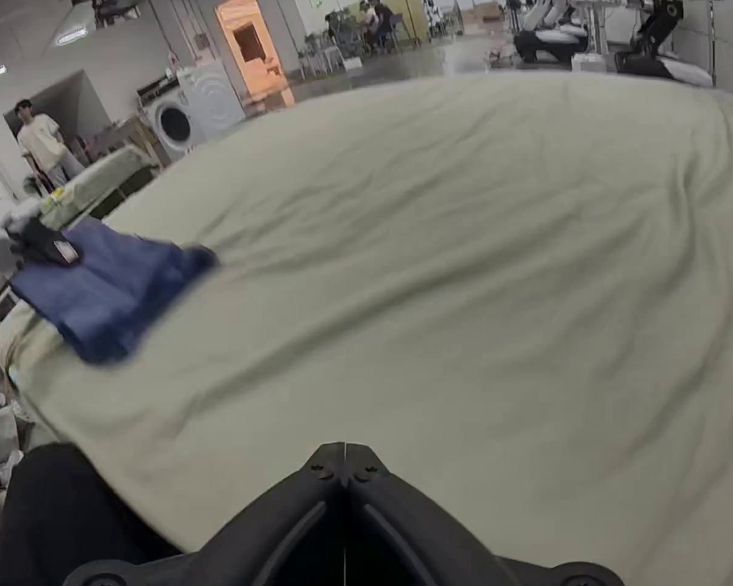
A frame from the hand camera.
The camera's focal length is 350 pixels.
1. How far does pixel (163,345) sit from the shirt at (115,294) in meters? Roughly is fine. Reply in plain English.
The actual distance between the shirt at (115,294) and pixel (163,345) is close to 0.11 m.
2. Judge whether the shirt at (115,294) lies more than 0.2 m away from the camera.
Yes
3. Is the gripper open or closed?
The gripper is closed, with its two tips together.
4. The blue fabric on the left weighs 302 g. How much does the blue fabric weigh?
302 g
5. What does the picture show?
A black gripper over a wide surface covered in pale green cloth, with folded blue fabric at the left and a large room with people and a front-loading washing machine in the background.
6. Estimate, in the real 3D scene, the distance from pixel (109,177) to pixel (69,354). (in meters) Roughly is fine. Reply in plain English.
Measured in 3D, the distance from pixel (109,177) to pixel (69,354) is 1.57 m.
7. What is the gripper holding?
The gripper isn't holding anything.
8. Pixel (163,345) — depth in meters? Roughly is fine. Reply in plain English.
The camera depth at pixel (163,345) is 0.27 m.
